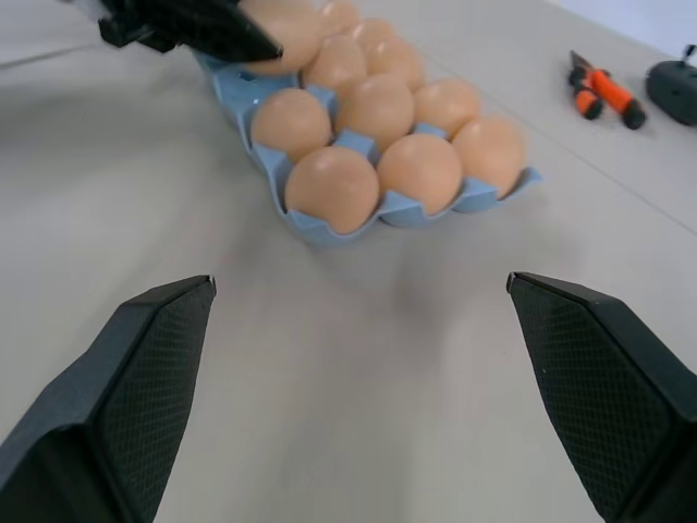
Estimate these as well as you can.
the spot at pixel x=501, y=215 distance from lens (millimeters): 253
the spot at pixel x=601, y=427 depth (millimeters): 69
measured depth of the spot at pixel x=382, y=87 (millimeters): 227
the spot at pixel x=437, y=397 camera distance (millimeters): 163
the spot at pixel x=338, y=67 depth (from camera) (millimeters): 248
